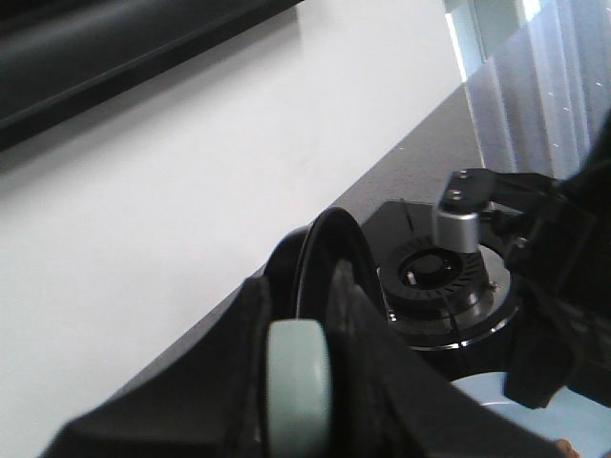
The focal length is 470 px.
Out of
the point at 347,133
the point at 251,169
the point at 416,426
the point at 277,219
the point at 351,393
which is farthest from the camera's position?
the point at 347,133

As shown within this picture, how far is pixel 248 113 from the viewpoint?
25.28 inches

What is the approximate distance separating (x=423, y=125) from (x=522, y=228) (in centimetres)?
70.8

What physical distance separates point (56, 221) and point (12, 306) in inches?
3.65

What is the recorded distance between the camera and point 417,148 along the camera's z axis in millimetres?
857

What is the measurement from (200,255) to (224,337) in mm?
540

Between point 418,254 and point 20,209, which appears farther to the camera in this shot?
point 418,254

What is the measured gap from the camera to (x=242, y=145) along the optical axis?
642mm

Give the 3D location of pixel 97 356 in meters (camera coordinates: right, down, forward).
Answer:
(-0.237, 0.169, 0.537)

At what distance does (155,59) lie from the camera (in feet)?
1.56

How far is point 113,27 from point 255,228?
1.035 ft

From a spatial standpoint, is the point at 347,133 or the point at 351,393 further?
the point at 347,133

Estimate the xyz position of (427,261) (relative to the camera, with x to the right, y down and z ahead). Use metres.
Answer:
(0.131, 0.059, 0.508)

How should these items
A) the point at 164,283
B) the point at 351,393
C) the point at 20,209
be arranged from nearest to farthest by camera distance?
the point at 351,393
the point at 20,209
the point at 164,283

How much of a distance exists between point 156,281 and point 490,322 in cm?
38.1

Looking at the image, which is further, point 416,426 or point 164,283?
point 164,283

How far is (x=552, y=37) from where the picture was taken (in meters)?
1.09

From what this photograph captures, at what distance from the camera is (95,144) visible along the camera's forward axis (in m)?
0.51

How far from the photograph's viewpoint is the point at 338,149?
30.48 inches

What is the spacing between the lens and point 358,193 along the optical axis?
2.590 ft

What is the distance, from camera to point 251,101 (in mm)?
644

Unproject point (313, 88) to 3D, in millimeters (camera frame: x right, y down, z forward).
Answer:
(11, -184, 722)

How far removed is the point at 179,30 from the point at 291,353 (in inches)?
19.23
